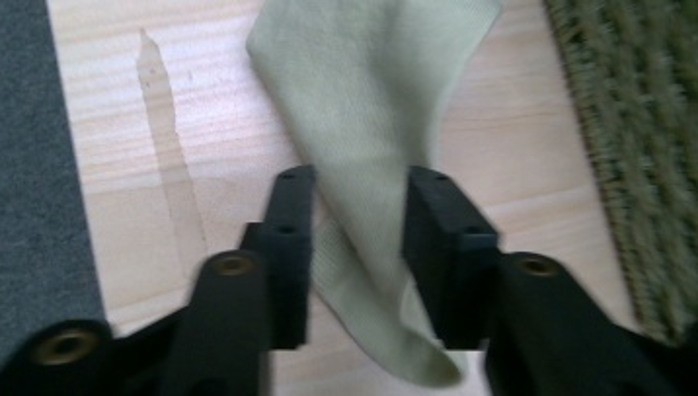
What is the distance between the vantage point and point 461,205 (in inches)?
3.53

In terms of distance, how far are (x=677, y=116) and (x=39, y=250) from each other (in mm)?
880

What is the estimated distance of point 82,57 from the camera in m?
0.144

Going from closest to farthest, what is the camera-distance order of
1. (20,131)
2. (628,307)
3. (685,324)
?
(685,324), (628,307), (20,131)

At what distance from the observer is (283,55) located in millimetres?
146

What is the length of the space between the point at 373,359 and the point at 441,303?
0.072 m

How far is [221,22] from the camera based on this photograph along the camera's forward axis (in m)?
0.151

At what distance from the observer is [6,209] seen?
0.719 m

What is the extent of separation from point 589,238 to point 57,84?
889 mm

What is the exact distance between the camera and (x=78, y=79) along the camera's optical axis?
143 mm

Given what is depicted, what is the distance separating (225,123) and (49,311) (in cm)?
77.2

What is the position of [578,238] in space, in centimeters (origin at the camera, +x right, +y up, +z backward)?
(8.3, -1.5, -15.7)

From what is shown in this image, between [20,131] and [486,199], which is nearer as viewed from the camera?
[486,199]

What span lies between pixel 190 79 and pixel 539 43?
5.11 inches

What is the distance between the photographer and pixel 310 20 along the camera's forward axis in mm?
148

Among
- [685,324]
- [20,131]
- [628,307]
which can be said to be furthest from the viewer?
[20,131]

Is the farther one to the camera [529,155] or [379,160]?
[529,155]

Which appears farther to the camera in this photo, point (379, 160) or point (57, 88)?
point (57, 88)

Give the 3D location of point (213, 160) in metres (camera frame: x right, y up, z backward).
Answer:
(-0.047, 0.013, -0.145)

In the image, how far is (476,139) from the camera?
0.513ft

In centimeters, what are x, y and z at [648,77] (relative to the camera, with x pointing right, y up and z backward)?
(8.8, 3.6, -12.9)

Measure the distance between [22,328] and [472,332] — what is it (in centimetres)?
87.8

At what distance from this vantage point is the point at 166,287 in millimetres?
139
